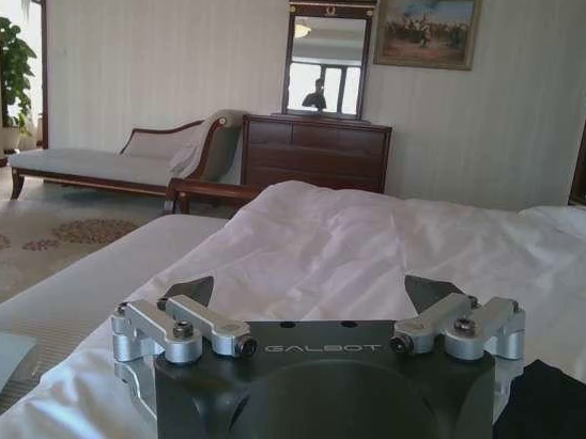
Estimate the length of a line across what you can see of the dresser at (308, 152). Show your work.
Real span ≈ 111.3 cm
Opposite edges: (243, 150), (387, 155)
Span in pixels = √((387 - 243)² + (155 - 150)²) = 144 px
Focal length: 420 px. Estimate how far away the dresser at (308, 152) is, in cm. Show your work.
Distance = focal length × real span / span in pixels = 420 × 111.3 / 144 = 324.6 cm
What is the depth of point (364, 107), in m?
3.590
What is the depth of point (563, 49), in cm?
328.6
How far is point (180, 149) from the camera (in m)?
3.726
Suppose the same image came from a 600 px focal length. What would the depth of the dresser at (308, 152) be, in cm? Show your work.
Distance = focal length × real span / span in pixels = 600 × 111.3 / 144 = 463.8 cm
